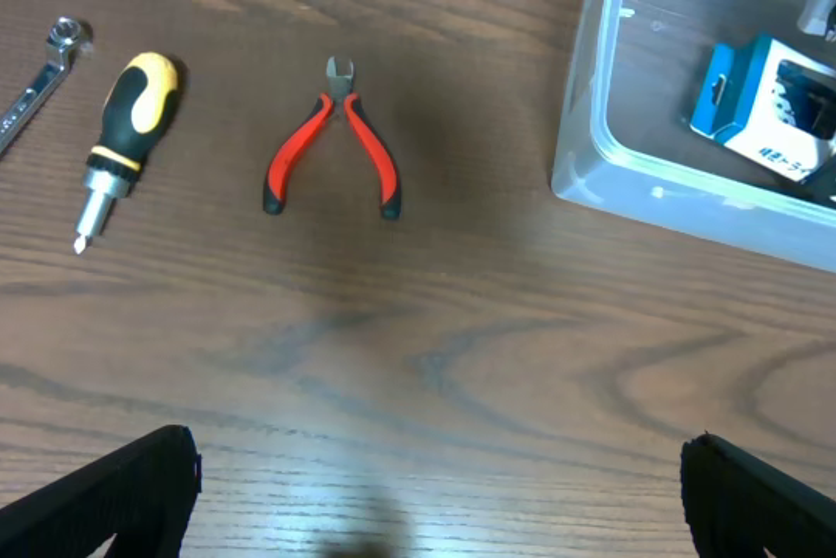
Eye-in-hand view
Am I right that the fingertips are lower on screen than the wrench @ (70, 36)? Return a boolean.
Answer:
True
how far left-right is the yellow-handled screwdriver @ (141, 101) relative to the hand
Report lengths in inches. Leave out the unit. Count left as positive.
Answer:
+6.6
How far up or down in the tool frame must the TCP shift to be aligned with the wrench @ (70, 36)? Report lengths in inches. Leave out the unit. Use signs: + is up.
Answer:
+2.8
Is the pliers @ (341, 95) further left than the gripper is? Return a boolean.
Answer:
True
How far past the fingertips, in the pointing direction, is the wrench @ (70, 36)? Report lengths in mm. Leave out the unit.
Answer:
257
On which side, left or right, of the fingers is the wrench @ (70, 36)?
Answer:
left
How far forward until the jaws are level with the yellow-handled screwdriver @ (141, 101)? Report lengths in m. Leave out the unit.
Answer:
0.220
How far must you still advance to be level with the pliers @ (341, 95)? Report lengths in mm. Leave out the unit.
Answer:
267
